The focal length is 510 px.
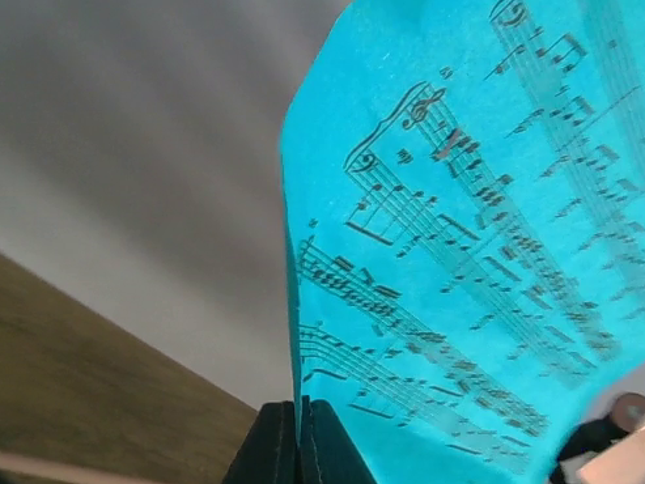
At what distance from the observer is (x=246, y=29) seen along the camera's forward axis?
488 mm

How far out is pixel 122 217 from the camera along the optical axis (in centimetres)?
60.3

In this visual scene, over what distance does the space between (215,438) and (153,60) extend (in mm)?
603

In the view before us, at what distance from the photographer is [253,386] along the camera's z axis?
3.107 feet

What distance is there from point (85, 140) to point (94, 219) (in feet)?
0.358

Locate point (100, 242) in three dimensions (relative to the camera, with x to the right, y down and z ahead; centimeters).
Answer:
(-27.7, 0.1, 62.2)

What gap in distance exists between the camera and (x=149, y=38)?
470 mm

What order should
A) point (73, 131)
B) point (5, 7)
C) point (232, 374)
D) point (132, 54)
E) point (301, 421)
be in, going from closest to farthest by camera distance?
point (301, 421)
point (5, 7)
point (132, 54)
point (73, 131)
point (232, 374)

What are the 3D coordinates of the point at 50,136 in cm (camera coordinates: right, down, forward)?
(-28.0, -10.8, 50.9)

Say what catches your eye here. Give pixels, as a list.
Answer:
- cyan page (484,212)

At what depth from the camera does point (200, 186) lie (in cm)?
60.2

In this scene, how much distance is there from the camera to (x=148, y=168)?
0.566 meters

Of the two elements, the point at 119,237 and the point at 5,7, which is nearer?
the point at 5,7

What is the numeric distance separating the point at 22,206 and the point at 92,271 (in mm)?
128

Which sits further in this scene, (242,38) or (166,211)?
(166,211)

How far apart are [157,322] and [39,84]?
0.393 m

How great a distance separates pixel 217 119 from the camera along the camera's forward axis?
54.7 cm

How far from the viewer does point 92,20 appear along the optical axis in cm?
44.5
